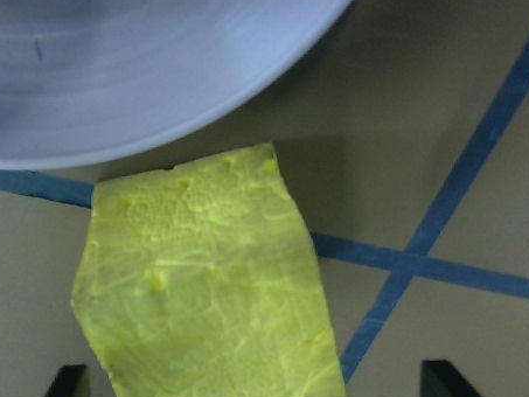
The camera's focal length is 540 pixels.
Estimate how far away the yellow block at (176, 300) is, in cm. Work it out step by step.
Real span: about 6.0 cm
Endpoints: (81, 322), (318, 269)
Span in the image = sqrt((318 - 81)^2 + (322 - 269)^2) = 243 px
Distance from the camera = focal length * real span / span in the image = 540 * 6.0 / 243 = 13.3 cm
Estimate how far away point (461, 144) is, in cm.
18.3
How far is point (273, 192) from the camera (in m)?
0.15
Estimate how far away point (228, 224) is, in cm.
14.4
